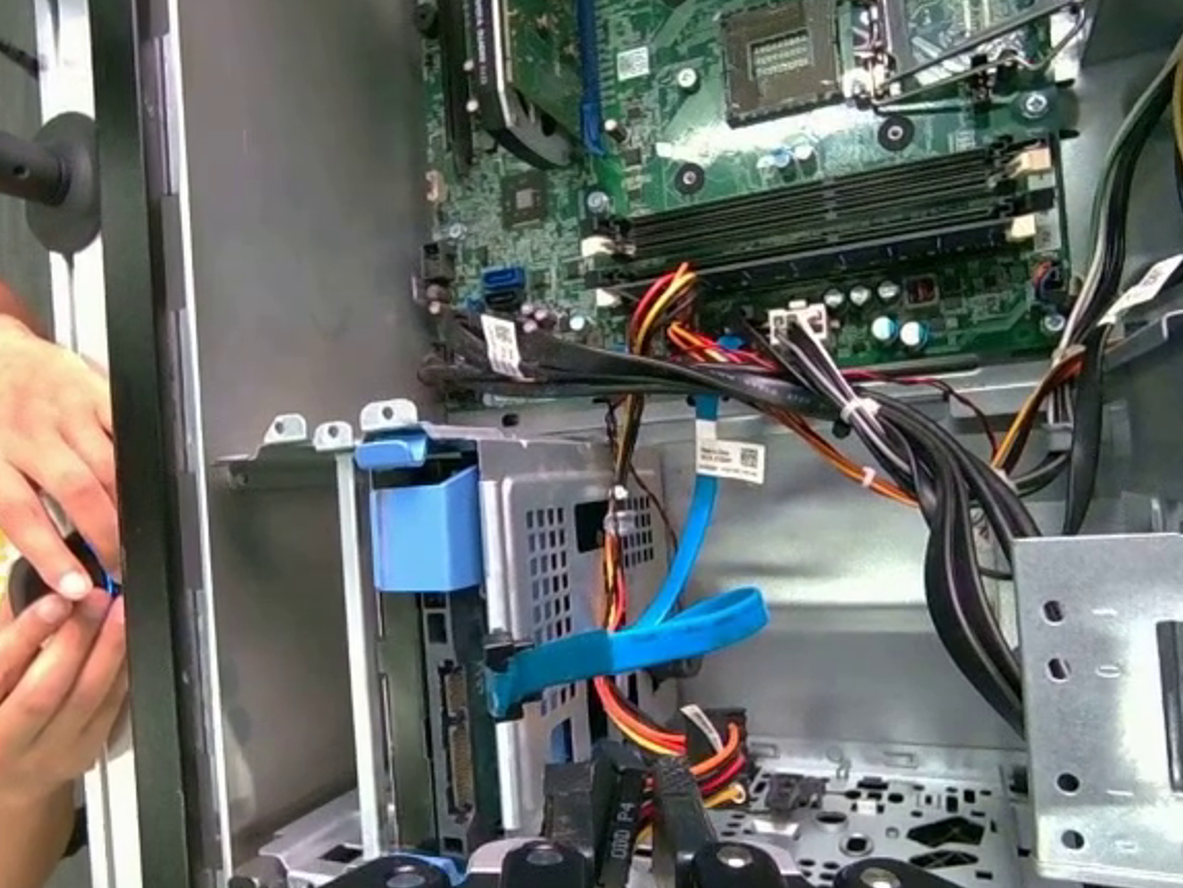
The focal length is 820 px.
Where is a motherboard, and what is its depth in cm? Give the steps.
Pixel: (826, 139)
Edge pixels: (428, 167), (1058, 167)
Apparent size = 1058 - 428 = 630 px
Real size ≈ 24.6 cm
Distance = focal length × real size / apparent size = 820 × 24.6 / 630 = 32.0 cm
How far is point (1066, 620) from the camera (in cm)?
14.2
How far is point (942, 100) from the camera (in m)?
0.278
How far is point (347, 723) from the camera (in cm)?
29.2
